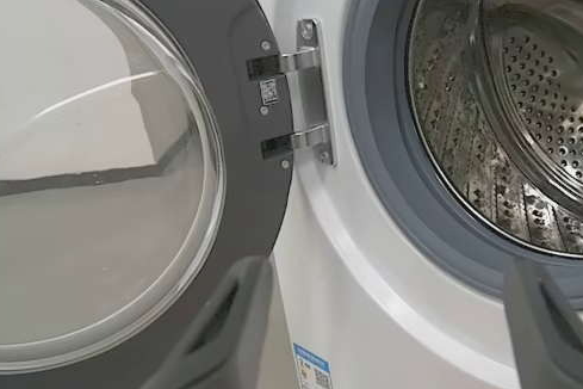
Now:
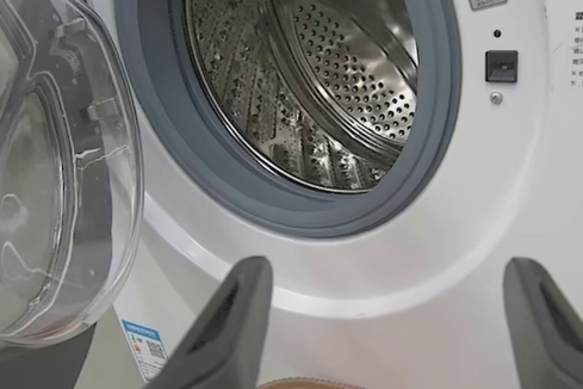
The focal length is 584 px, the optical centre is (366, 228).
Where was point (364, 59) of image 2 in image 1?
[576, 98]
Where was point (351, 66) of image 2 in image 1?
[559, 104]
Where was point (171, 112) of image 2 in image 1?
[382, 147]
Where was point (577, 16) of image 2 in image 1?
out of view
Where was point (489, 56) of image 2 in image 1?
out of view
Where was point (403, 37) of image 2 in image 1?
out of view
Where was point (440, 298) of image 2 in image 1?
out of view
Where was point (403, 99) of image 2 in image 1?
out of view
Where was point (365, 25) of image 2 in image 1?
out of view
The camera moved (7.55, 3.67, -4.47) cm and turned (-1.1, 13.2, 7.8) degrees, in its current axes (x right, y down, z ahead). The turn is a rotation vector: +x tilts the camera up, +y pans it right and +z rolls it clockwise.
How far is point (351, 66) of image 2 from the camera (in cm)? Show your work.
Match in image 1: (559, 104)
Lens distortion: small
With the camera's turn undone = (559, 104) rotated by (1.1, -13.2, -7.8) degrees = (401, 83)
Parallax in x = 401 - 351 = 50 px
Pixels from centre = 401 - 366 = 35 px
Depth = (focal length × move right - pixels from centre × move ahead) / parallax = (584 × 7.55 - 35 × (-4.47)) / 50 = (4409.2 - (-156.45)) / 50 = 4565.65 / 50 = 91.3 cm
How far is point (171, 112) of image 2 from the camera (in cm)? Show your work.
Match in image 1: (382, 147)
Lens distortion: small
With the camera's turn undone = (382, 147) rotated by (1.1, -13.2, -7.8) degrees = (234, 141)
Parallax in x = 234 - 171 = 63 px
Pixels from centre = 234 - 366 = -132 px
Depth = (focal length × move right - pixels from centre × move ahead) / parallax = (584 × 7.55 - (-132) × (-4.47)) / 63 = (4409.2 - 590.04) / 63 = 3819.16 / 63 = 60.6 cm
